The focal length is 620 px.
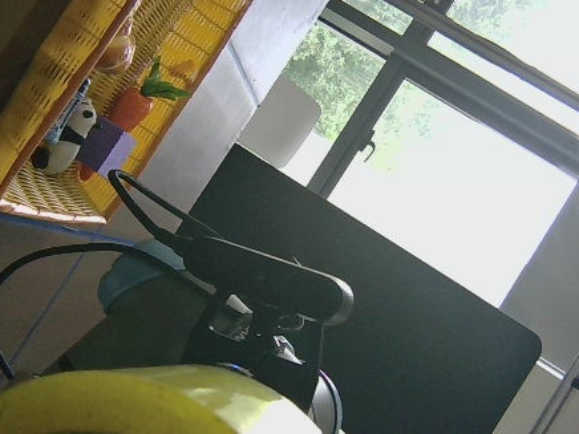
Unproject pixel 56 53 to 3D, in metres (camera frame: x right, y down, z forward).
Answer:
(-0.234, -0.165, 0.630)

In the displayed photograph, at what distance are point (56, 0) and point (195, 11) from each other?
270 mm

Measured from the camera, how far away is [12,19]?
581 mm

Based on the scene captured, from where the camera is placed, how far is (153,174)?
1.125m

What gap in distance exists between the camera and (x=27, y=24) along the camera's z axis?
0.603 metres

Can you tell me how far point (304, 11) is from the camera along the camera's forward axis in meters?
1.374

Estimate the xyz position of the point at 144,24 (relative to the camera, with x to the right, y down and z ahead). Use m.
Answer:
(-0.181, -0.240, 0.778)

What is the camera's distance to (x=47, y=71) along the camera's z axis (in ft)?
2.062

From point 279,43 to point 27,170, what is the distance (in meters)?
0.747

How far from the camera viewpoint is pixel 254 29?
1.157 metres

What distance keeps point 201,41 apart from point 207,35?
14mm

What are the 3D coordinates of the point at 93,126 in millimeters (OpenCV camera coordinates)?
(-223, -103, 712)

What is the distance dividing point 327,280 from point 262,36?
97.6cm

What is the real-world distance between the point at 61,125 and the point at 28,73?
0.060 m

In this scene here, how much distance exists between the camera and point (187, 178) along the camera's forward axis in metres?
1.321

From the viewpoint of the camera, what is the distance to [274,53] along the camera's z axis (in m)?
1.347

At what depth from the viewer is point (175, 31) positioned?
2.809ft

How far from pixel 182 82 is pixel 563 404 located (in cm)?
109.8
